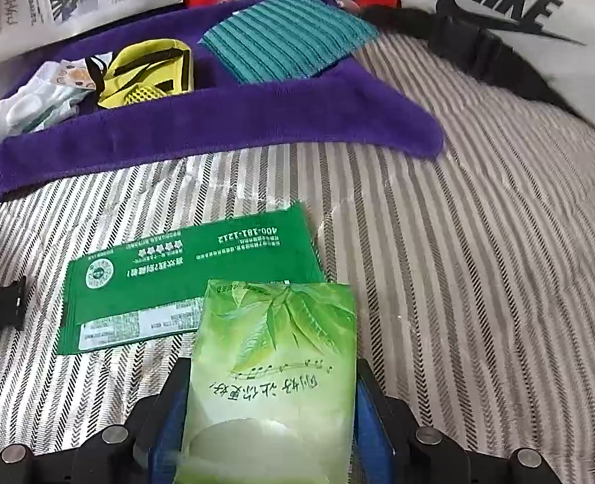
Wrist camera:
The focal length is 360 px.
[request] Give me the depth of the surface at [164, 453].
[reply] 2.7 inches
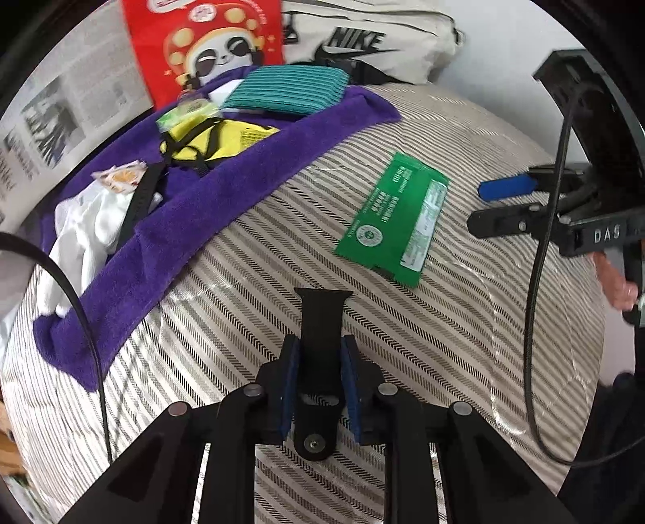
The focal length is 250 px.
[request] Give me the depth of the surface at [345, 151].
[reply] 7.8 inches
